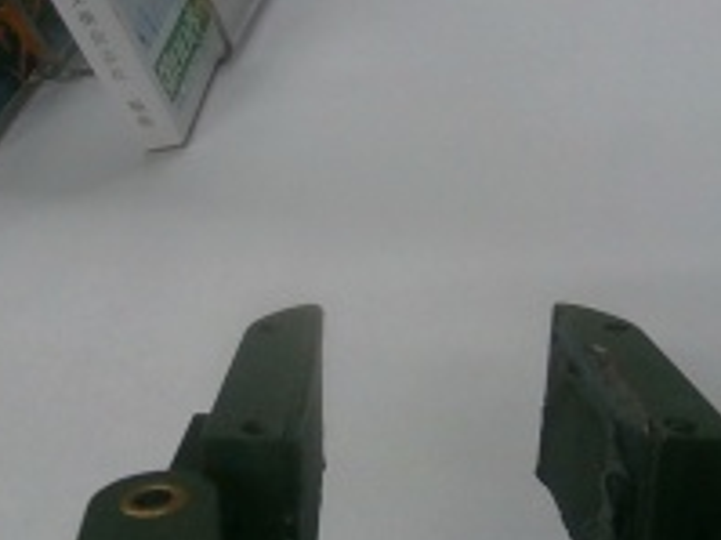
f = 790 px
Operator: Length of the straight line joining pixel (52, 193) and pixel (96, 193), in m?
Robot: 0.019m.
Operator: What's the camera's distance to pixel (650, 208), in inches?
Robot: 7.4in.
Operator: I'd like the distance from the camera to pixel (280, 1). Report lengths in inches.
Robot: 12.1in.
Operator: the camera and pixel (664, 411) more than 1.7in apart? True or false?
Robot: True.
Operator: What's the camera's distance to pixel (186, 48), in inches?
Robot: 10.2in.
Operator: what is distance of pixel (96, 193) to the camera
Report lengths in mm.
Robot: 260mm.
